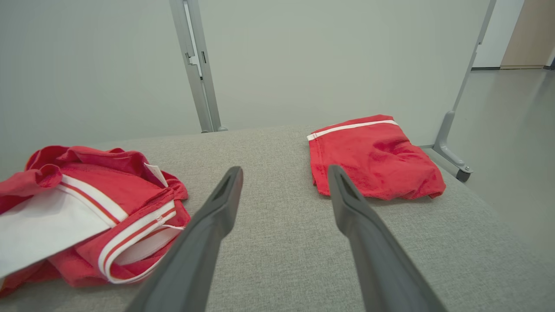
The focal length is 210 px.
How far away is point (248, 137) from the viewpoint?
0.44 m

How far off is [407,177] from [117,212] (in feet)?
1.04

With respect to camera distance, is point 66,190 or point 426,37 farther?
point 426,37

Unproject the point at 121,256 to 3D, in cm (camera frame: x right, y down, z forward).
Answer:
(-13.4, 8.9, 18.3)

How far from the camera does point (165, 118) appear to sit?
0.77m

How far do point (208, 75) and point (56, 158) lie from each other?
56.5 centimetres

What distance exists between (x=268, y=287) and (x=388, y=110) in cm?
86.6

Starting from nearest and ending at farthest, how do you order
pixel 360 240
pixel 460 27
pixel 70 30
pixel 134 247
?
pixel 360 240
pixel 134 247
pixel 70 30
pixel 460 27

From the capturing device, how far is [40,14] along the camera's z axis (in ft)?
1.85

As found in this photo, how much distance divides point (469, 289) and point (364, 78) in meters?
0.74

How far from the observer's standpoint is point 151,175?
0.24 m

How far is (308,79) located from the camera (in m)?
0.77

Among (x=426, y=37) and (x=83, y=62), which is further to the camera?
(x=426, y=37)

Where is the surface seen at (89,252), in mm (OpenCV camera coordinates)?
(-154, 81, 171)

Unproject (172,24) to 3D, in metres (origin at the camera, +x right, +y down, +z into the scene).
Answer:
(-0.309, -0.388, 0.631)

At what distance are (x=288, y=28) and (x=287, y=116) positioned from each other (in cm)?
29.4

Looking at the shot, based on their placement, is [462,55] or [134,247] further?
[462,55]

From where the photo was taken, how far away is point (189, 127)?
0.80 metres

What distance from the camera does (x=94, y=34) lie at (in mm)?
612

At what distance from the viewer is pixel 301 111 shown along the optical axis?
0.82 metres

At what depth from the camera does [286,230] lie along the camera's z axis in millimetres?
236

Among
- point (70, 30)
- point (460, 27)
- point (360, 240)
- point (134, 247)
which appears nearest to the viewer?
point (360, 240)

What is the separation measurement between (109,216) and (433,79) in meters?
1.05
